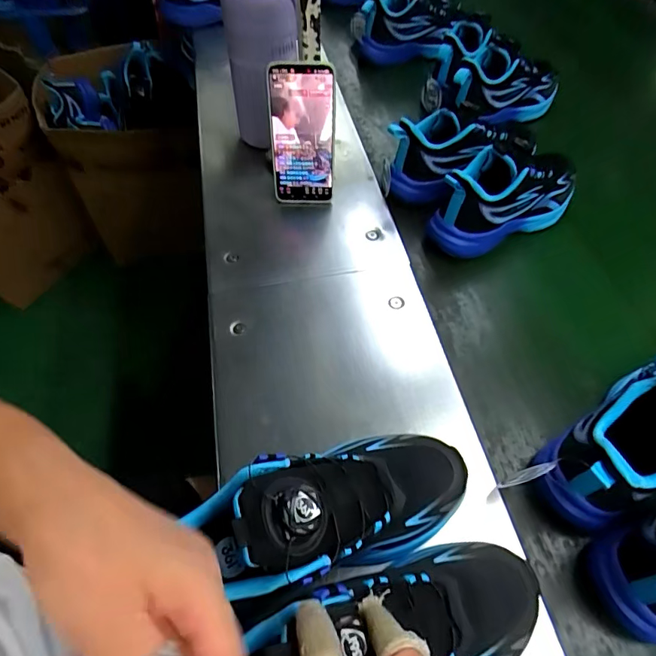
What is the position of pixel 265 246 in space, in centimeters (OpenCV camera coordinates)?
(-8.0, -10.3, 56.8)

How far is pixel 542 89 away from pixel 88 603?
2.865ft

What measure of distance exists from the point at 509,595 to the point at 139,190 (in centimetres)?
123.3

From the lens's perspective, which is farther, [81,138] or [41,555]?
[81,138]

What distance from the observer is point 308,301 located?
1.689 feet

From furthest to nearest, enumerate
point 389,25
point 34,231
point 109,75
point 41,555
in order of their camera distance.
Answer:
point 34,231 → point 109,75 → point 389,25 → point 41,555

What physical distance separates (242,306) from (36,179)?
0.987 metres

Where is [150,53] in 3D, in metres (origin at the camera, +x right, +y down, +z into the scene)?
(-0.457, -0.704, 1.152)

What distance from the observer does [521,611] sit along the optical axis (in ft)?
0.966

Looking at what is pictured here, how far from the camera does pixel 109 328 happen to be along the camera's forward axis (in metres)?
1.625

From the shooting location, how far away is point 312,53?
1.650ft

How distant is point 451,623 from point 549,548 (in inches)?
6.14

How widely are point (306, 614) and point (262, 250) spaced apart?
421 millimetres

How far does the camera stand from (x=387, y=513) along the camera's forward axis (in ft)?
1.013

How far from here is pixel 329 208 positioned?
0.604 meters

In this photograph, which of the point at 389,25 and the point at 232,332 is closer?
the point at 232,332

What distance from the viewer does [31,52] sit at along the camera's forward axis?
1.297 m

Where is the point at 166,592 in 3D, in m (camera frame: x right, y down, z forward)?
(-0.066, 0.108, 0.183)

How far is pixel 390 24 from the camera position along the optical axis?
0.817 meters

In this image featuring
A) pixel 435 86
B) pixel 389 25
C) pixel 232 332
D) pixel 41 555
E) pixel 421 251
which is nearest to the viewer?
pixel 41 555

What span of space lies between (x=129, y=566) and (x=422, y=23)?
3.127 feet

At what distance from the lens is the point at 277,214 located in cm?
60.4

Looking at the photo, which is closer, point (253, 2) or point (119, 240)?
point (253, 2)
